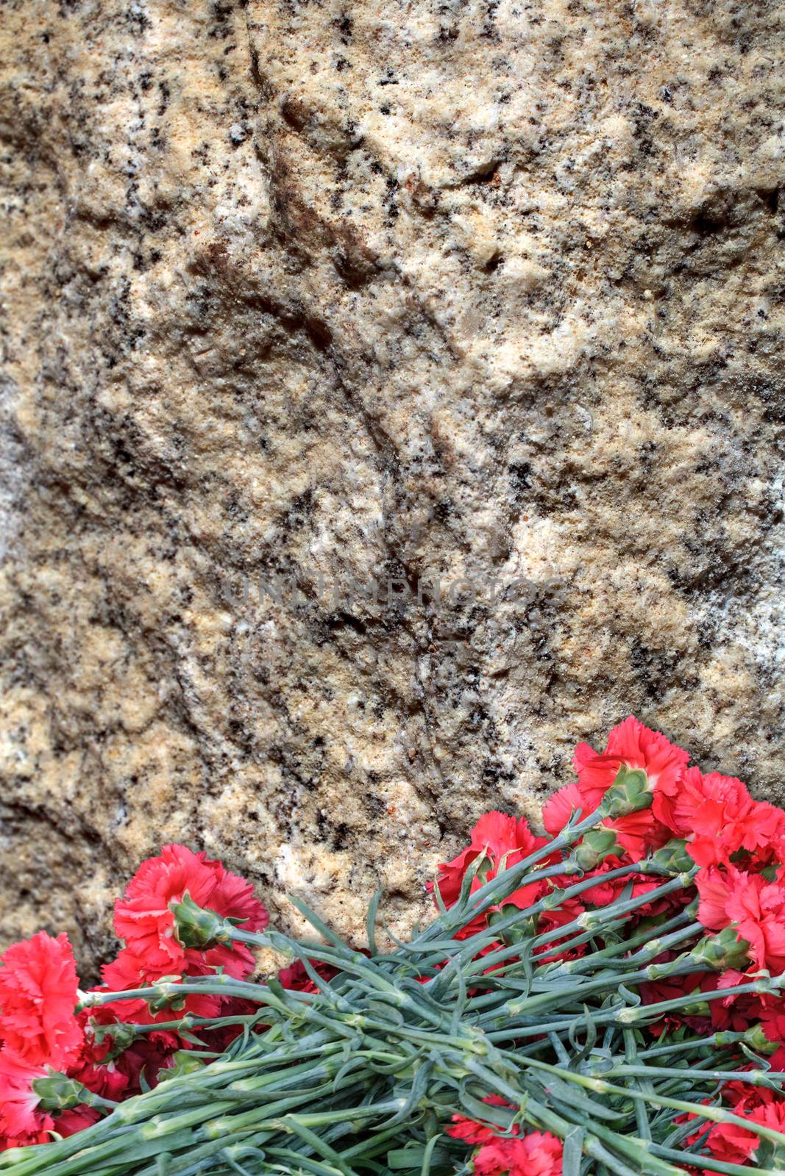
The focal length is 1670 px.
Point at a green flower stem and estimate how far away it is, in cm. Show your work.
Location: (633, 942)
Endpoints: (549, 974), (702, 923)
Size in pixels = sqrt((702 - 549)^2 + (974 - 923)^2) = 161 px
Real size: about 6.7 cm
Distance = focal length * real size / size in pixels = 1670 * 6.7 / 161 = 69.5 cm
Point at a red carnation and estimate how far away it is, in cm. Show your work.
Location: (170, 891)
Endpoints: (117, 902), (266, 921)
Size in pixels = sqrt((266 - 117)^2 + (921 - 902)^2) = 150 px
Real size: about 6.6 cm
Distance = focal length * real size / size in pixels = 1670 * 6.6 / 150 = 73.5 cm
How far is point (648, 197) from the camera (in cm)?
76.5
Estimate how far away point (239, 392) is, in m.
0.833
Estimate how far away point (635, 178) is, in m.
0.763
